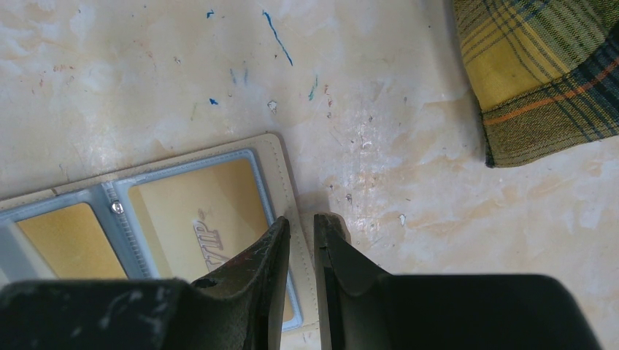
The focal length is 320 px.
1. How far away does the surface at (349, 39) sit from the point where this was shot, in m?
0.137m
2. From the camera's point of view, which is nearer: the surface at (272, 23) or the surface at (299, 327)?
The surface at (272, 23)
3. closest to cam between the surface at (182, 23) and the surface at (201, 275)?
The surface at (182, 23)
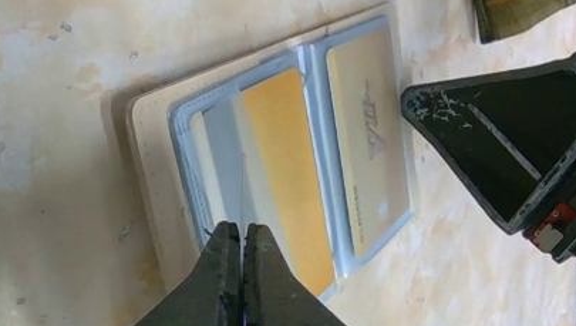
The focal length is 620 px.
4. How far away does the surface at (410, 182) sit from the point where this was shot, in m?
0.295m
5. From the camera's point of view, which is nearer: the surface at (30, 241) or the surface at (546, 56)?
The surface at (30, 241)
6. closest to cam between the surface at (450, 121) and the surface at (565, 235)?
The surface at (565, 235)
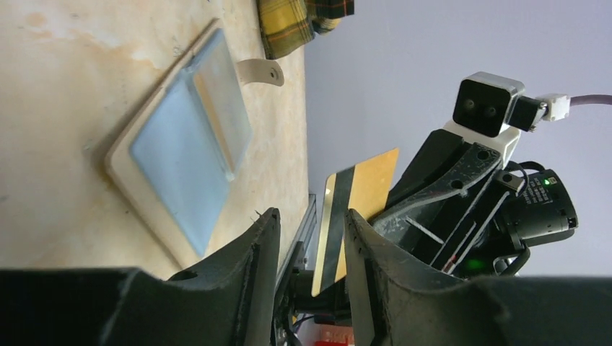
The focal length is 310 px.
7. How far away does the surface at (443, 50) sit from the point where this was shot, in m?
0.609m
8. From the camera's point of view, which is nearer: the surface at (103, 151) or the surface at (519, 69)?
The surface at (103, 151)
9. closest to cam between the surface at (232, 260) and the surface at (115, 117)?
The surface at (232, 260)
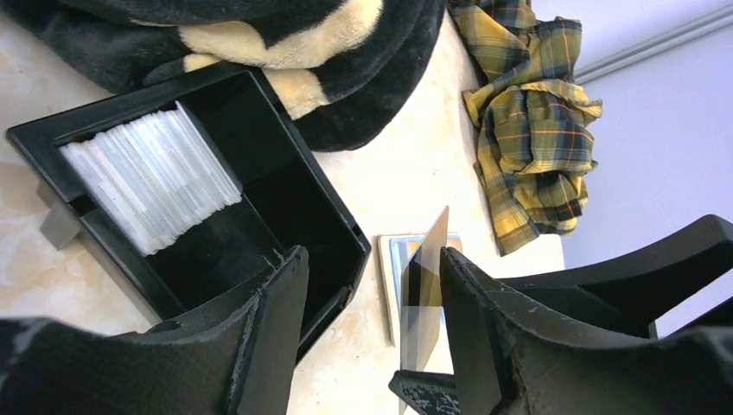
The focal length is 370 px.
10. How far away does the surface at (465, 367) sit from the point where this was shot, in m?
0.106m
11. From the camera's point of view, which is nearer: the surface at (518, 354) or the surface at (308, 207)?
The surface at (518, 354)
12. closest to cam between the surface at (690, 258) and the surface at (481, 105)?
The surface at (690, 258)
